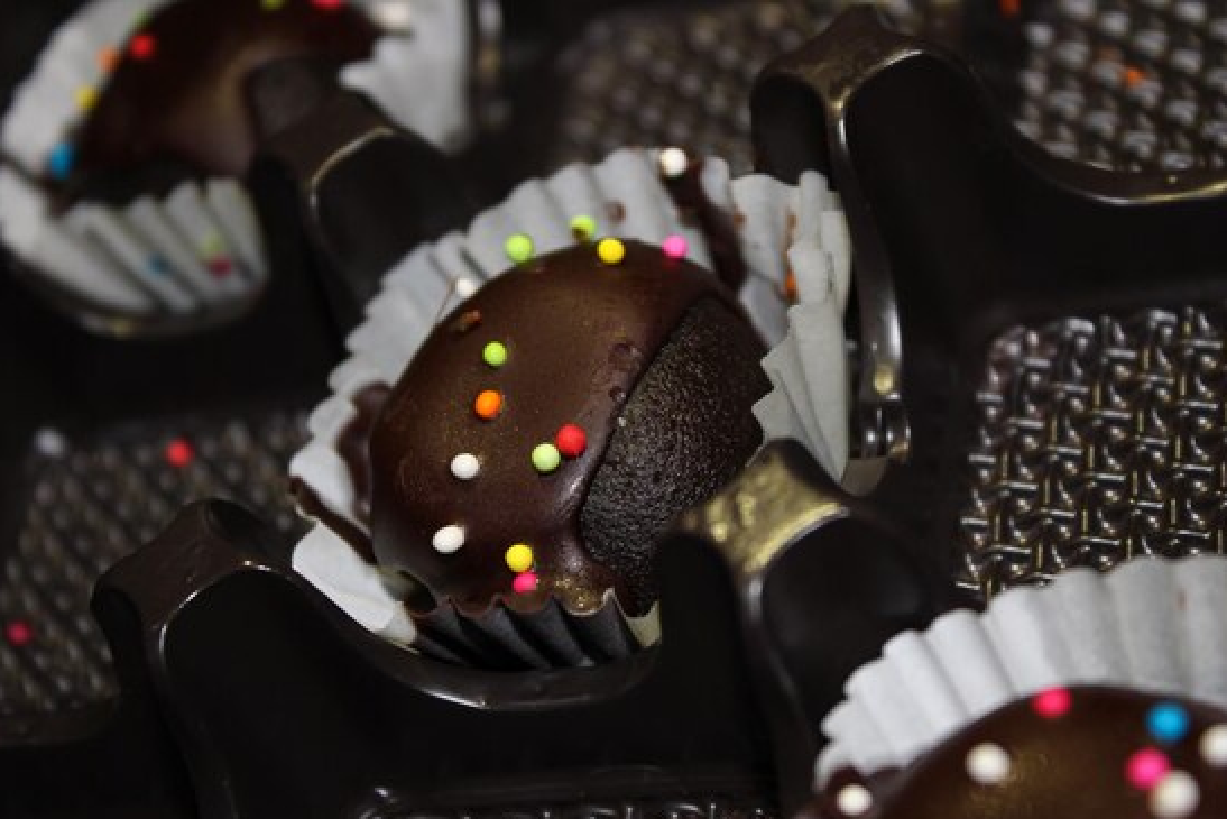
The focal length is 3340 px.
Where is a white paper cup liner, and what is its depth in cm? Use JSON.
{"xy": [546, 221], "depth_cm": 25.8}
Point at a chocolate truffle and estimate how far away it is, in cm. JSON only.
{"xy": [561, 429], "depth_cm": 23.6}
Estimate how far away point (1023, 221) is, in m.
0.248
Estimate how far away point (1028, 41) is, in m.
0.272
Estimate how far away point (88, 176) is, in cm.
28.7
